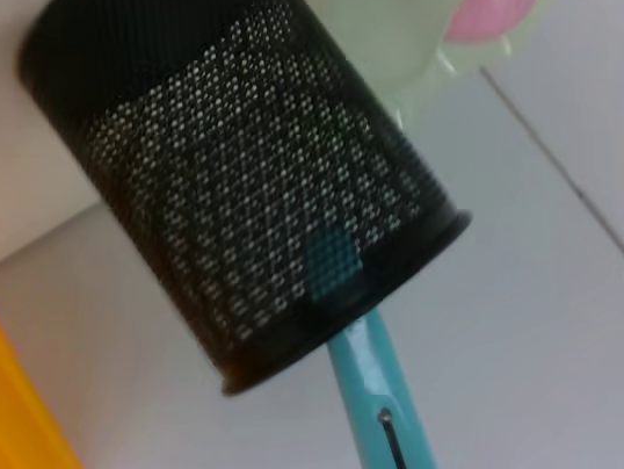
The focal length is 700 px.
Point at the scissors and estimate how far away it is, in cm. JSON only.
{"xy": [372, 375], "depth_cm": 17.2}
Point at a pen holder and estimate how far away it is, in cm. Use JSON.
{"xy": [248, 192], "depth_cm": 15.9}
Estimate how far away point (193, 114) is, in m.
0.162
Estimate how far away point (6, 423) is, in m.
0.139
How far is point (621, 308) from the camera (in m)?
0.419
